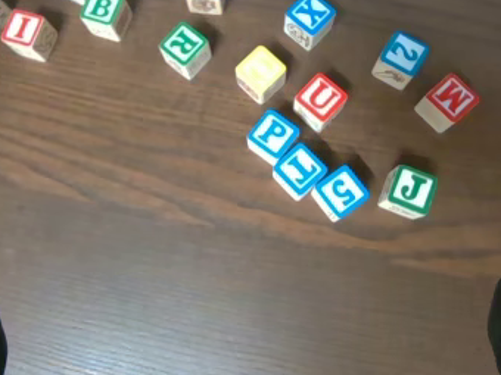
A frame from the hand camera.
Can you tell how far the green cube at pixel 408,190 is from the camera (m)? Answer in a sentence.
The distance from the camera to the green cube at pixel 408,190 is 0.35 meters.

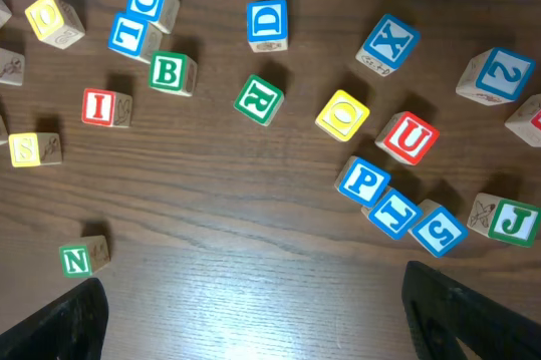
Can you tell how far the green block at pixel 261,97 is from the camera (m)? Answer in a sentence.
The distance from the camera to the green block at pixel 261,97 is 0.26 meters.

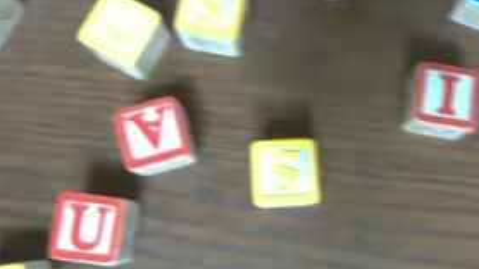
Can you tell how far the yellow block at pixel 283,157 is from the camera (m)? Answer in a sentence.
The distance from the camera to the yellow block at pixel 283,157 is 0.26 meters.

